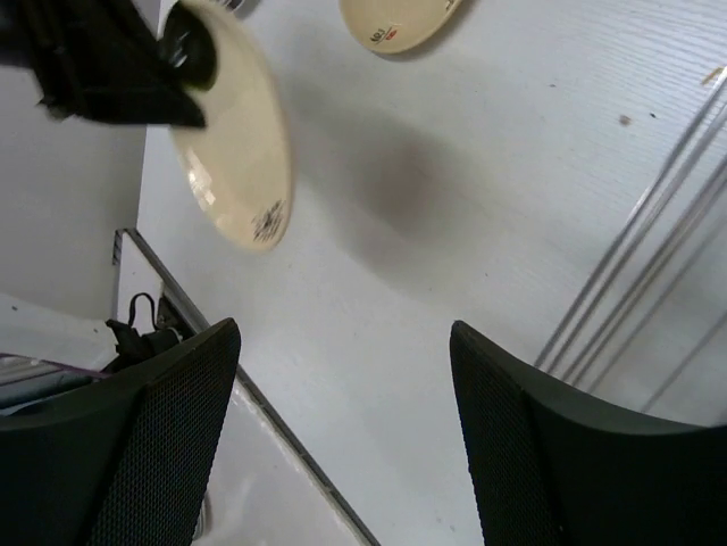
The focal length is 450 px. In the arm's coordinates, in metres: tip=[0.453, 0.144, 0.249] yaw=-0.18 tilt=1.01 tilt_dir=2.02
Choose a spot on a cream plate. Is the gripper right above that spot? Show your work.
Cream plate: at (235, 159)
Going straight down, the gripper lands at: (574, 273)
Error right in the image ≈ -0.176 m
Error up in the image ≈ 0.078 m
Image right, in the arm's axes = (cos(yaw), sin(yaw)) = (cos(-0.18), sin(-0.18)) = (0.984, -0.179)
Image up, in the arm's axes = (-sin(yaw), cos(yaw)) = (0.179, 0.984)
Move = error right × image right + error up × image up = -0.176 × (0.984, -0.179) + 0.078 × (0.179, 0.984) = (-0.159, 0.108) m
New position = tip + move = (0.453, 0.144) + (-0.159, 0.108) = (0.294, 0.252) m
Distance to move = √((-0.159)² + 0.108²) = 0.192 m
Lined up (within 0.02 m)? 0.192 ≥ 0.02, so no
